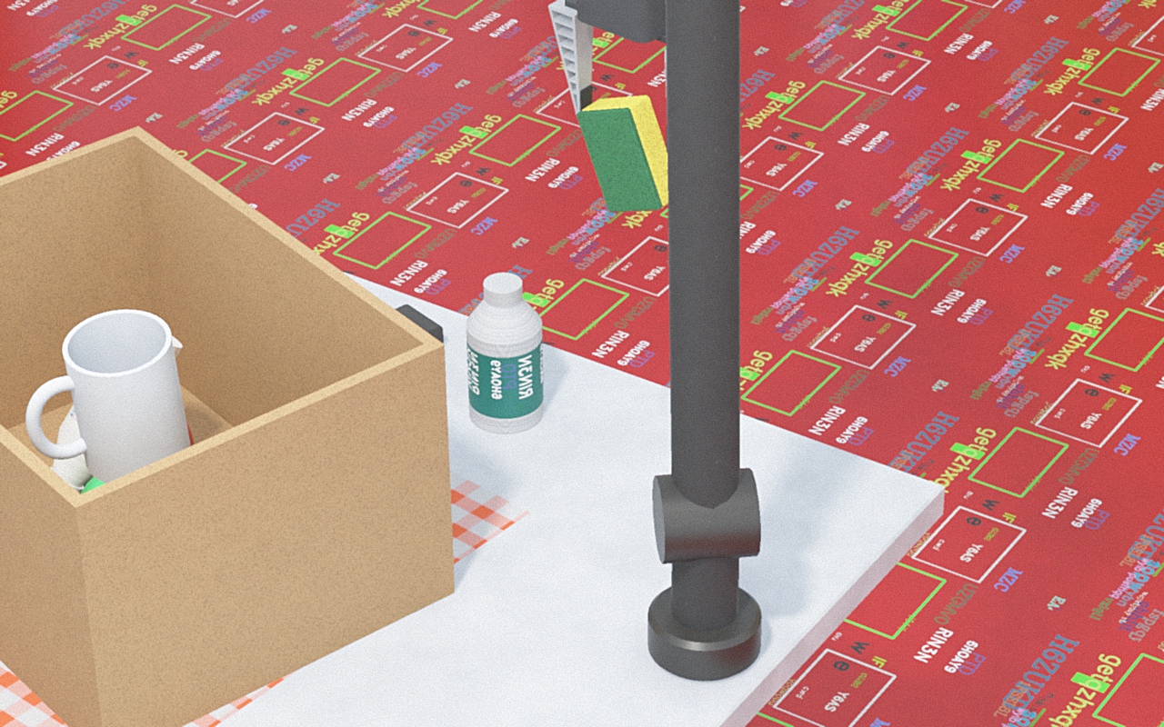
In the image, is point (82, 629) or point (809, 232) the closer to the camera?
point (82, 629)

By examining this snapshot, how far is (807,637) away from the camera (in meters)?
2.334

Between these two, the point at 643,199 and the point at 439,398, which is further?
the point at 643,199

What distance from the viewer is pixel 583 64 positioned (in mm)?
2516

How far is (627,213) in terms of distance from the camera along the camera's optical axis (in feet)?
13.136

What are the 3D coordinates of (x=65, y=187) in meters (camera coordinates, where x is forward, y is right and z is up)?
(2.475, -0.398, 0.136)

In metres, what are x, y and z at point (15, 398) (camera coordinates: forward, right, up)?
(2.535, -0.448, -0.028)

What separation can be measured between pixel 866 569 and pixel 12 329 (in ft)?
2.260

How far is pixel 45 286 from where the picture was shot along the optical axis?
8.217ft

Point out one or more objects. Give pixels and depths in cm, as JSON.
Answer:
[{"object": "mug", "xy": [117, 395], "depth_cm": 217.6}, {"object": "bottle", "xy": [505, 359], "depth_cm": 249.7}]

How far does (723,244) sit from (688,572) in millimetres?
257

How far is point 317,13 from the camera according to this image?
4454mm

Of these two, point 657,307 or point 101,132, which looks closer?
point 657,307

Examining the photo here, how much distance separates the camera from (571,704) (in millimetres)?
2263

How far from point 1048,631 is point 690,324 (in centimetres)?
126.3

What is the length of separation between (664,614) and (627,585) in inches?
3.54

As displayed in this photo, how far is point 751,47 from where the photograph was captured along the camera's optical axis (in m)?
4.358

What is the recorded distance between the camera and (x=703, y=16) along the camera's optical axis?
2047 millimetres
